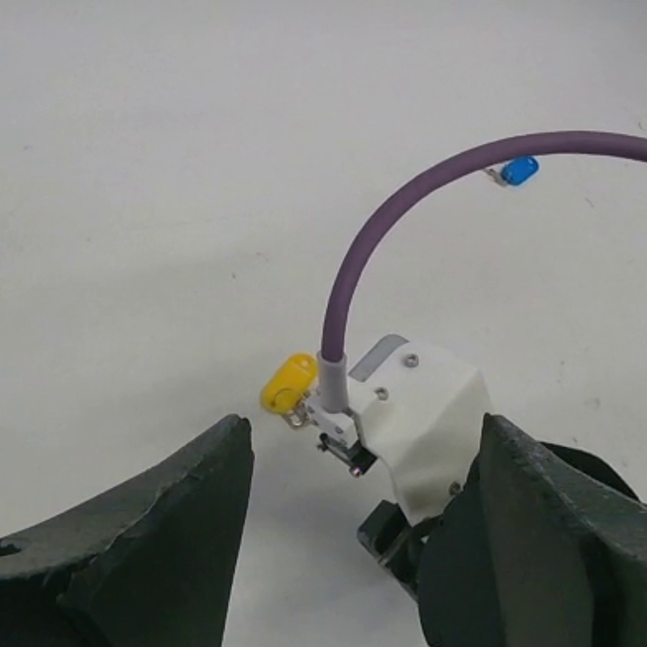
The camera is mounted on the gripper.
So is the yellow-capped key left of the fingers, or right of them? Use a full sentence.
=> To line up with the yellow-capped key, the gripper must shift left.
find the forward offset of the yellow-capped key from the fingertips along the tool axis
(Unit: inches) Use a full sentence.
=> The forward distance from the fingertips along the gripper's axis to the yellow-capped key is 6.6 inches.
